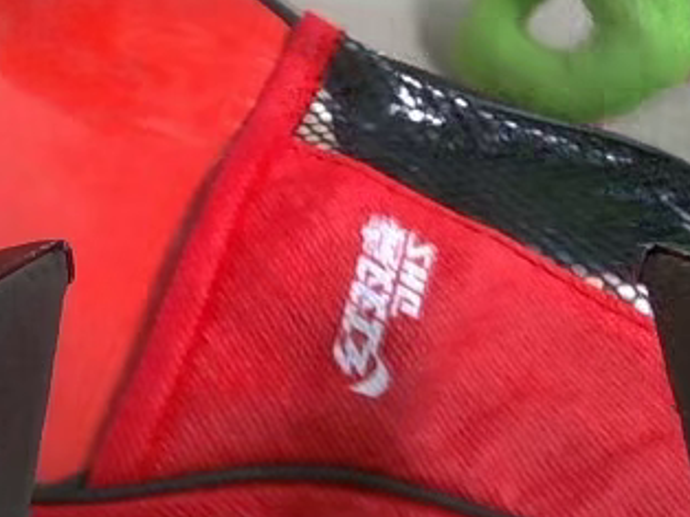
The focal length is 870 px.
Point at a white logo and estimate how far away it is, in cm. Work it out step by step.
Pixel: (392, 265)
Opposite edges: (348, 298), (418, 317)
Size in the image = √((418 - 348)² + (317 - 298)²) = 73 px
True size ≈ 1.4 cm
Depth = focal length · true size / size in the image = 870 · 1.4 / 73 = 16.7 cm
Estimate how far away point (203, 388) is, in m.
0.155
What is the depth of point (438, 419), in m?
0.157
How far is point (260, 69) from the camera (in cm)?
20.6
